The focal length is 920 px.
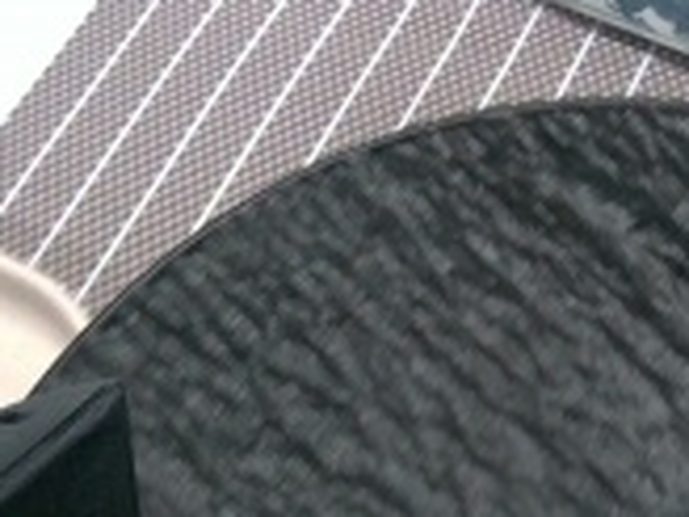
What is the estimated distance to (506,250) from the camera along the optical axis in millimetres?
151

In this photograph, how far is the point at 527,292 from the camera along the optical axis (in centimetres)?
14.9

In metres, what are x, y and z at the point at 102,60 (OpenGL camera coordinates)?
(-0.049, 0.041, -0.208)

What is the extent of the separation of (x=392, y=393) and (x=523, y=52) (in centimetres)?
8.1

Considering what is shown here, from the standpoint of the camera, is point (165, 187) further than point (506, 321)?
Yes

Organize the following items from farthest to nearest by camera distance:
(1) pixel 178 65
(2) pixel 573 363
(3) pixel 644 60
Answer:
1. (1) pixel 178 65
2. (3) pixel 644 60
3. (2) pixel 573 363

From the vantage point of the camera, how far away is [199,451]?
147 mm

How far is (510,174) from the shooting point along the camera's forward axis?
154 millimetres

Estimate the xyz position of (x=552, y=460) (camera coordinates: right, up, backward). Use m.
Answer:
(0.033, -0.032, -0.140)

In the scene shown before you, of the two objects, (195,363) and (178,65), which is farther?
(178,65)

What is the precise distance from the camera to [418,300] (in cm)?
15.1

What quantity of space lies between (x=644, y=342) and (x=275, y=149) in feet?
0.278

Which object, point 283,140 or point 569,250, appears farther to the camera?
point 283,140

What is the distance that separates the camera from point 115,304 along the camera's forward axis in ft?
0.505

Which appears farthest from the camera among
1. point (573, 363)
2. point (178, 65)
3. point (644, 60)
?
point (178, 65)

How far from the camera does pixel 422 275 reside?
0.499ft

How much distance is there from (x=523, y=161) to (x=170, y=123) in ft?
0.257

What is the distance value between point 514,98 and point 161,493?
101 millimetres

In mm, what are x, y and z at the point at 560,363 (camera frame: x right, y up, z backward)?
(35, -17, -145)

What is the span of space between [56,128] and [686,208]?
0.420 ft

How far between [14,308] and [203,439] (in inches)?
2.12

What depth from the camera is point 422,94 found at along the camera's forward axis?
189mm

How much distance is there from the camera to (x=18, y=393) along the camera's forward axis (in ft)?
0.579
